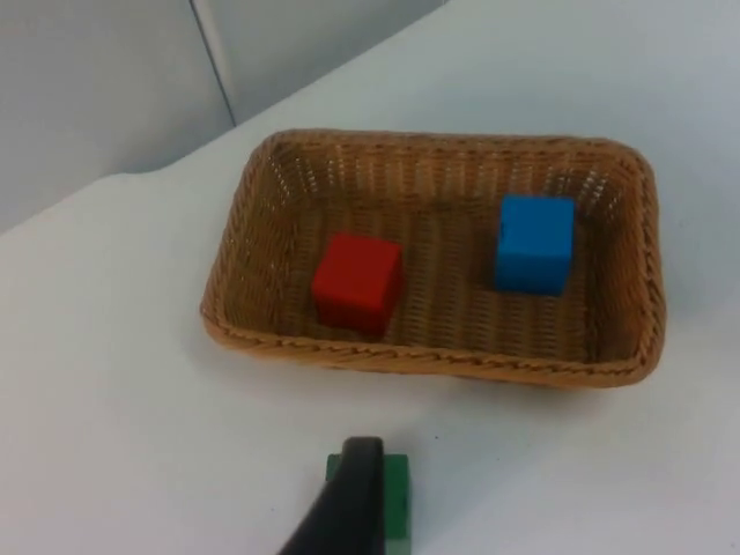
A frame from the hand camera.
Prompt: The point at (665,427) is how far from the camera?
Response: Roughly 46.4 centimeters.

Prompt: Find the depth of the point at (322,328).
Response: The camera is 51.3 centimeters from the point at (322,328).

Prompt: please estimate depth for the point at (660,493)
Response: Roughly 44.2 centimeters.

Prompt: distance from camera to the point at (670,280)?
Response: It's about 52.3 centimeters away.

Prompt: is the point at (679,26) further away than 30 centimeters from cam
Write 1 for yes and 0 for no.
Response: 1

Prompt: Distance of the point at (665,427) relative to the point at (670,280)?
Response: They're about 11.6 centimeters apart.

